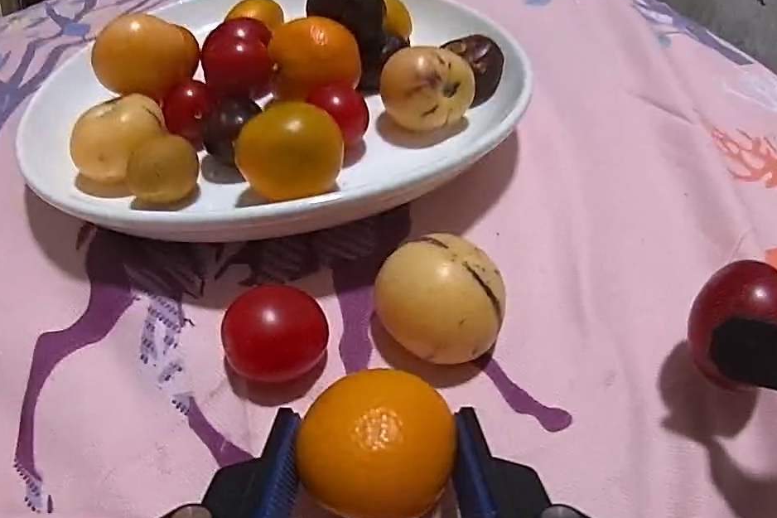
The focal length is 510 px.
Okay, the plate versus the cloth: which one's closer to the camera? the plate
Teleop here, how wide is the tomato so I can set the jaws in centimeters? about 3.1 centimeters
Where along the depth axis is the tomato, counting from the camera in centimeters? about 13.7 centimeters
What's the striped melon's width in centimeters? about 3.9 centimeters
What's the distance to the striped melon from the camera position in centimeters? about 13.9 centimeters
